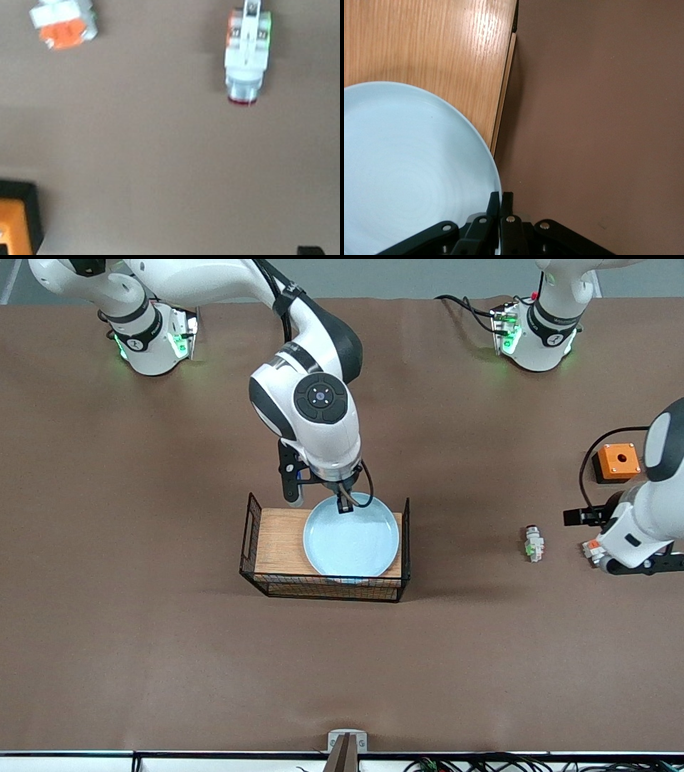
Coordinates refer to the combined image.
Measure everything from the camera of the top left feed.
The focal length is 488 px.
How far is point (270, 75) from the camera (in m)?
0.390
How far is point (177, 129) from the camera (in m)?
0.421
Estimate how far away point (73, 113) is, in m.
0.426
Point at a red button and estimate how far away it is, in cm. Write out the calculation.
Pixel: (246, 45)
Edges: (226, 43), (269, 48)
Apparent size = √((269 - 226)² + (48 - 43)²) = 43 px
Actual size ≈ 3.0 cm
Depth = focal length · actual size / apparent size = 488 · 3.0 / 43 = 34.0 cm
